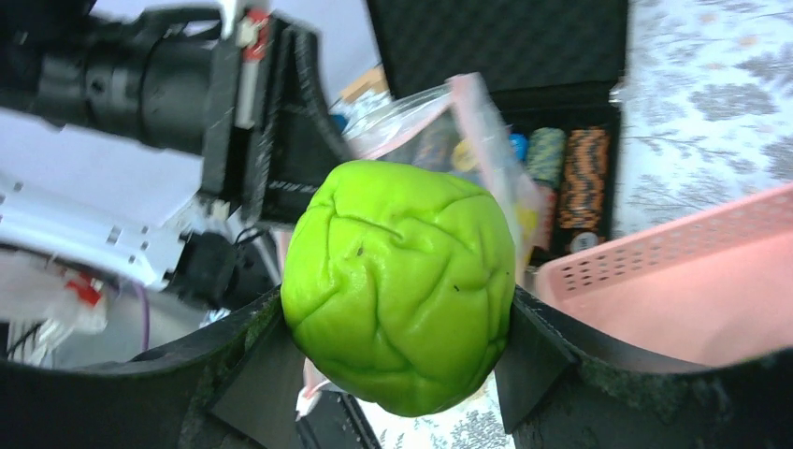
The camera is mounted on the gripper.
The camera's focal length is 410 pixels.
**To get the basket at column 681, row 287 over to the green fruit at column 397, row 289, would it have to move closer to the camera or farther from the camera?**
closer

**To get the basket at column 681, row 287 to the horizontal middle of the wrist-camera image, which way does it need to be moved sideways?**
left

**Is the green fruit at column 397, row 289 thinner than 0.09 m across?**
yes

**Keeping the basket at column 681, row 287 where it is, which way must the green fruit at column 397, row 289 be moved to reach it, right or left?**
right

